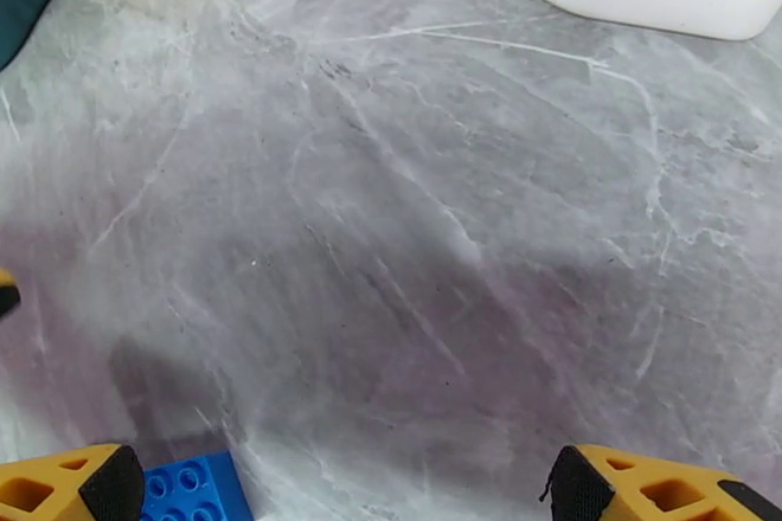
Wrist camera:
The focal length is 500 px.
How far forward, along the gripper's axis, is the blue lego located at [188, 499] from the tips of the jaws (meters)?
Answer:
around 0.04 metres
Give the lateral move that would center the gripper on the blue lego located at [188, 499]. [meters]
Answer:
0.06 metres to the left
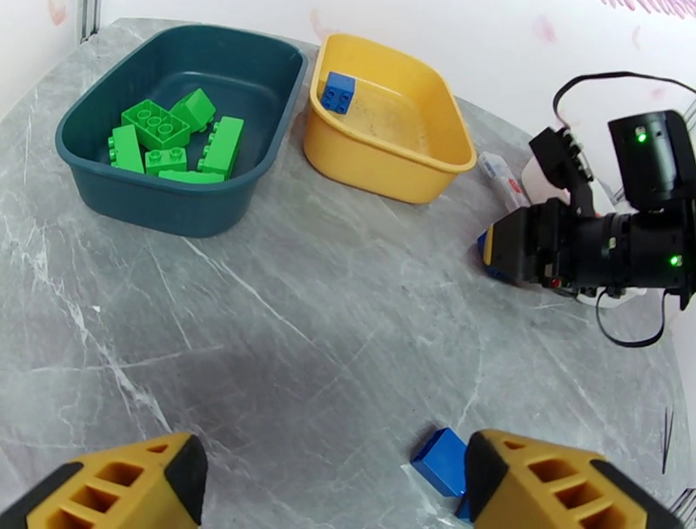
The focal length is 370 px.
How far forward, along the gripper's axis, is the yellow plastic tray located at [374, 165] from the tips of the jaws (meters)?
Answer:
around 0.24 metres
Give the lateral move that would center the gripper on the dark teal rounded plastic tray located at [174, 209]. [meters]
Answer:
0.10 metres to the left
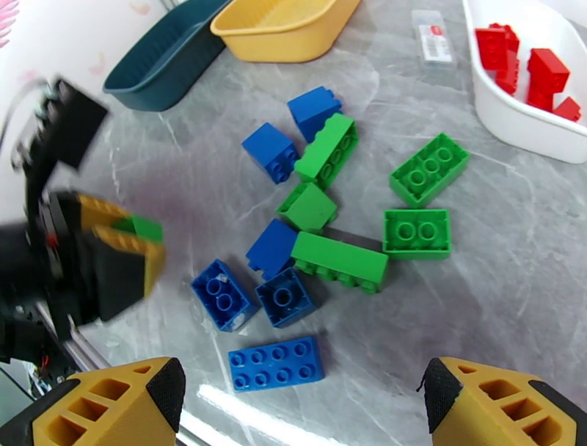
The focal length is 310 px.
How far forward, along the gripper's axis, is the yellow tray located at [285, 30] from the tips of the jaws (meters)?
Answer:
around 0.28 metres
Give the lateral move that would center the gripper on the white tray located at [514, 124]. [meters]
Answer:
0.17 metres to the right
